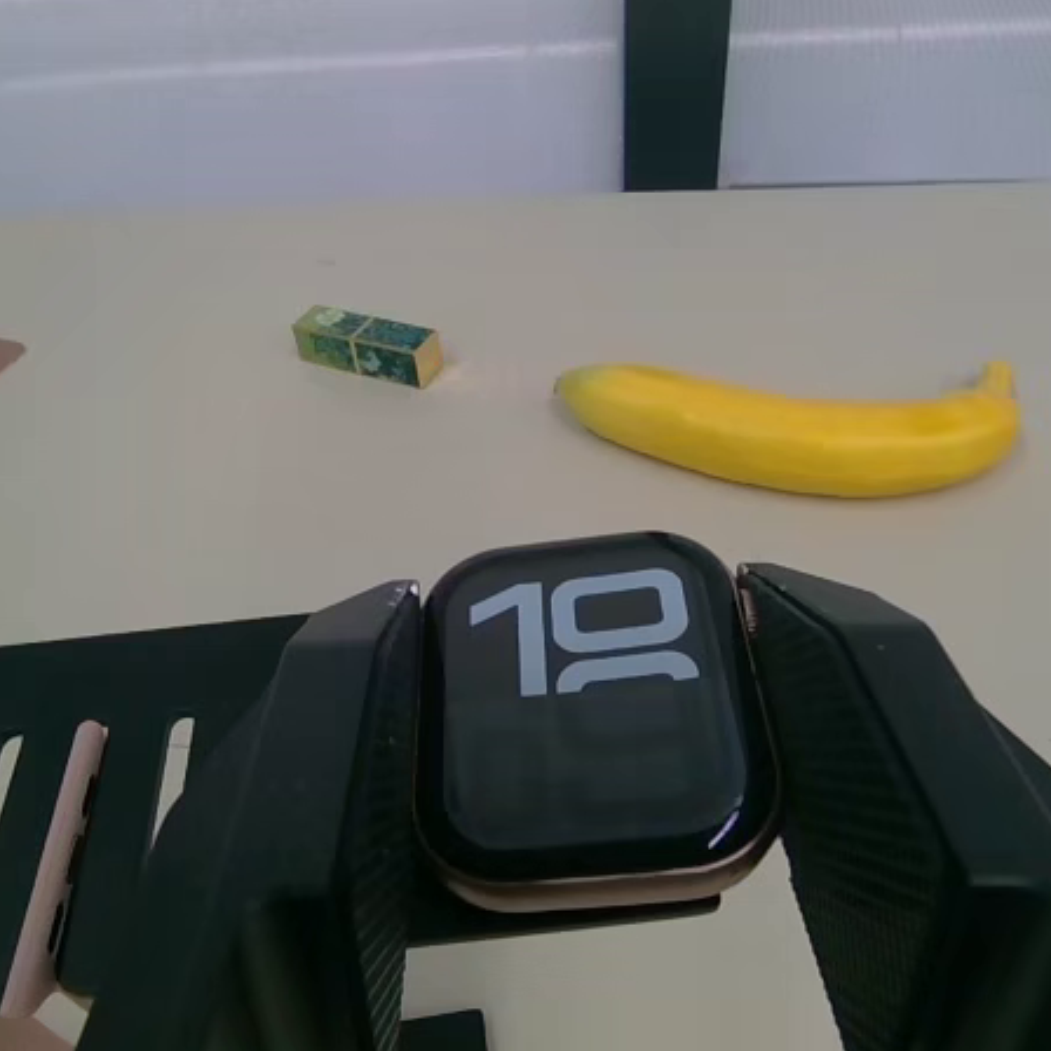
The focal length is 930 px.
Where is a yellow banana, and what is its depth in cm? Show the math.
Position in the image: (789, 428)
Edge pixels: (592, 432), (1019, 429)
Size in pixels = sqrt((1019 - 592)^2 + (432 - 429)^2) = 427 px
True size: about 16.1 cm
Depth = focal length * true size / size in pixels = 930 * 16.1 / 427 = 35.1 cm
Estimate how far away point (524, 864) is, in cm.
8.1
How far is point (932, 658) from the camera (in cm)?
7.2
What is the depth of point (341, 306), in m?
0.486
